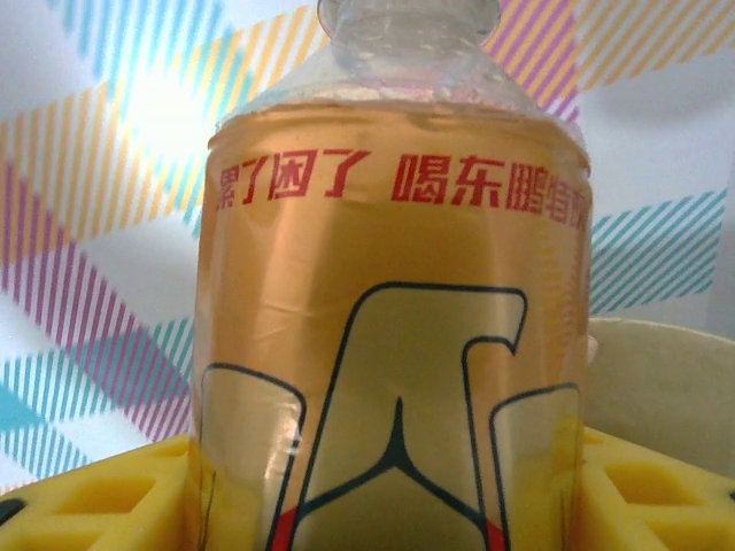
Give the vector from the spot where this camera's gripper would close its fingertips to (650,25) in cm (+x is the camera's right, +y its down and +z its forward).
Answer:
(15.0, -16.7, 14.2)

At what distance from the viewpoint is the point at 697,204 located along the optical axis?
11.53 inches

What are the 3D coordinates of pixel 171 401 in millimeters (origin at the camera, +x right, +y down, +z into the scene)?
(-181, 118, 428)

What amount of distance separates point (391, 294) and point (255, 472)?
0.029 meters

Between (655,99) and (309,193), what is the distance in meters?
0.278

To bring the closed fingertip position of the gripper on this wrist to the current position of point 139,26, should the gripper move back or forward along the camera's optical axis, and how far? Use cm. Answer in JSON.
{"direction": "forward", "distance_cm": 15.0}

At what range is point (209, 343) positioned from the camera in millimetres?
67

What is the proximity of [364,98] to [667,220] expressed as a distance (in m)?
0.315

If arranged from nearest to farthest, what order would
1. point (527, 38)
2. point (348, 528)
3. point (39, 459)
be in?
point (348, 528) < point (527, 38) < point (39, 459)

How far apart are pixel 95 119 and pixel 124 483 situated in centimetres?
27.2

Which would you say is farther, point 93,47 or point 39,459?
point 39,459

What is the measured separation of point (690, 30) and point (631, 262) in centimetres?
14.8

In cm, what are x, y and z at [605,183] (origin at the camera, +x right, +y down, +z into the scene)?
(15.6, -6.0, 28.6)

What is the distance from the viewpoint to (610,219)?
0.302 m

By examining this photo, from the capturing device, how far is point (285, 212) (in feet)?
0.200

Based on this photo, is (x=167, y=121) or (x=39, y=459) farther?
(x=39, y=459)

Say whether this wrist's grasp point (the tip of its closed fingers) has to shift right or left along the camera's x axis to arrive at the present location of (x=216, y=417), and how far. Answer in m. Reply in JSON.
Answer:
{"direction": "left", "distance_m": 0.022}

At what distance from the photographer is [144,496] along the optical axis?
0.065 metres

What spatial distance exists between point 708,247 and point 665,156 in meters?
0.084

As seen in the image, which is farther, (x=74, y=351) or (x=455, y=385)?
(x=74, y=351)

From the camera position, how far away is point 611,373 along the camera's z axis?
301mm

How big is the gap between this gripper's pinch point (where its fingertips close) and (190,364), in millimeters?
344

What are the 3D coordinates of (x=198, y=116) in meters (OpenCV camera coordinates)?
(-0.099, -0.097, 0.270)

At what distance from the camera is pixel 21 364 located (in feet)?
1.331

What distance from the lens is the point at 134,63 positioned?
0.833ft

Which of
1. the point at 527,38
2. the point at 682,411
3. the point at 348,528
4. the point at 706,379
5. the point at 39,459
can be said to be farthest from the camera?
the point at 39,459

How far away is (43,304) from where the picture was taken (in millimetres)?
362
